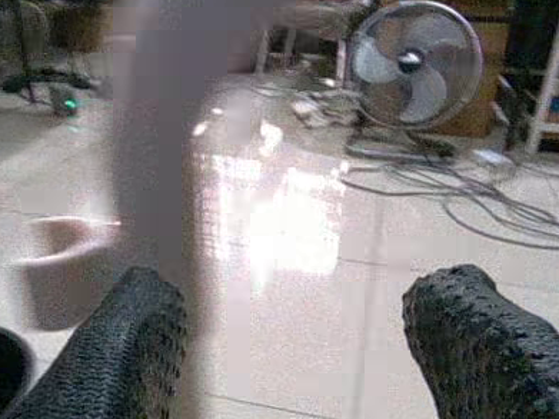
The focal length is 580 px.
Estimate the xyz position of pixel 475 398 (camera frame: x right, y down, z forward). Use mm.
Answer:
(26, 25, 77)

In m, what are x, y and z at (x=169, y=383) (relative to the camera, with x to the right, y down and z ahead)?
(-0.017, 0.027, 0.086)

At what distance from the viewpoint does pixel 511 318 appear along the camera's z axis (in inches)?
3.18

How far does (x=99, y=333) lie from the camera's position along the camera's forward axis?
0.071m

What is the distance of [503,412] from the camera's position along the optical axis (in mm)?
69

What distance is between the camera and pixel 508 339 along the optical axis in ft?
0.244

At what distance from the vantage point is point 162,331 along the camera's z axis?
8.1 cm

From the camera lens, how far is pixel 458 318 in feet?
0.270

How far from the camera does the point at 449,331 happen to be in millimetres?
84

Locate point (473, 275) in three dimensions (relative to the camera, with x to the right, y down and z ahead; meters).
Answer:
(0.031, 0.011, 0.095)

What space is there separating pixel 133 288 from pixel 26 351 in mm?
678

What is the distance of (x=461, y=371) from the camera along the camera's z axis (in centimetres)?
8.1

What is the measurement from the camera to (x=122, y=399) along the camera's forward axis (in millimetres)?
63
